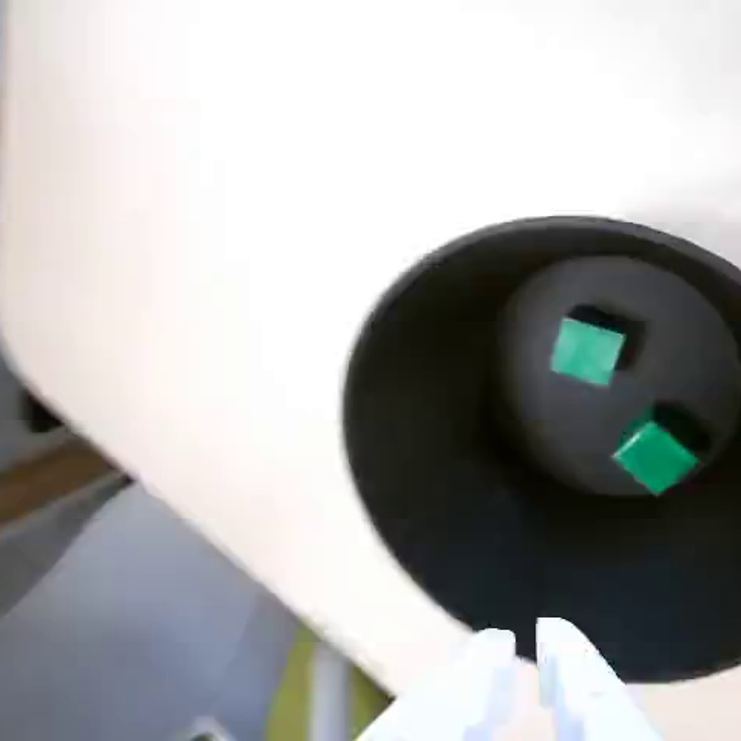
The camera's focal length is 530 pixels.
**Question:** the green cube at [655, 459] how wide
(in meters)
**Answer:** 0.023 meters

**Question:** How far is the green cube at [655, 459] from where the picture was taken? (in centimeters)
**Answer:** 19.2 centimeters

